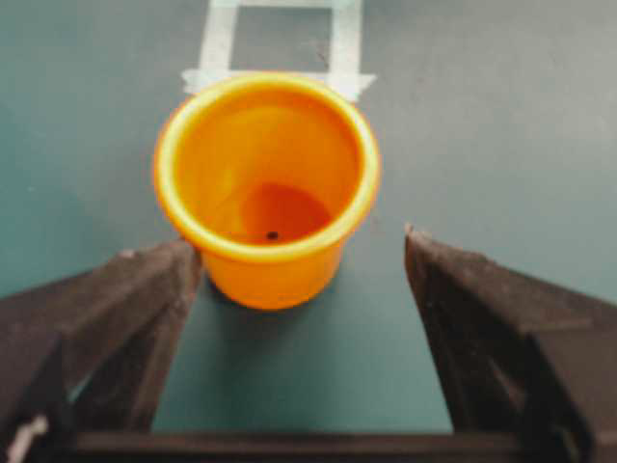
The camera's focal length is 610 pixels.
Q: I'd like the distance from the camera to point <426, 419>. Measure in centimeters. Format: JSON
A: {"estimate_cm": 18.5}
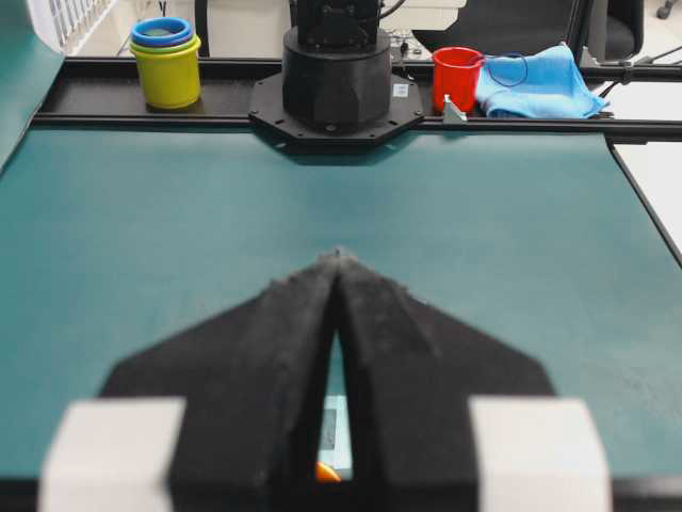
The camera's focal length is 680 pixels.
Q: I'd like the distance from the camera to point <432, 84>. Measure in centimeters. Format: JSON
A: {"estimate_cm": 89.8}
